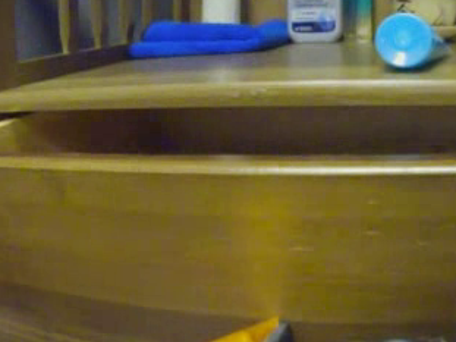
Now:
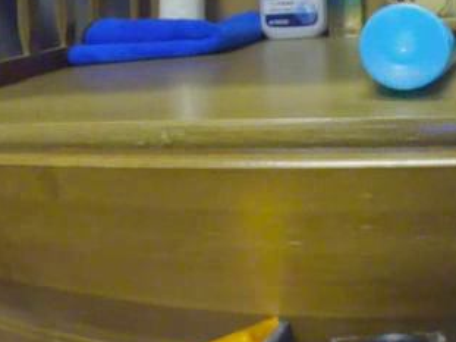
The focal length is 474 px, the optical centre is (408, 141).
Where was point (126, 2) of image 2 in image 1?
[170, 7]
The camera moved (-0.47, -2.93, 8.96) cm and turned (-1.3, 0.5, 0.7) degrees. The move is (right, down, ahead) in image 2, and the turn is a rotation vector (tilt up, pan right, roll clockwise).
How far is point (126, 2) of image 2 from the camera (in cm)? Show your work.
Match in image 1: (170, 7)
Lens distortion: too large to triangulate
Depth ≈ 38.0 cm
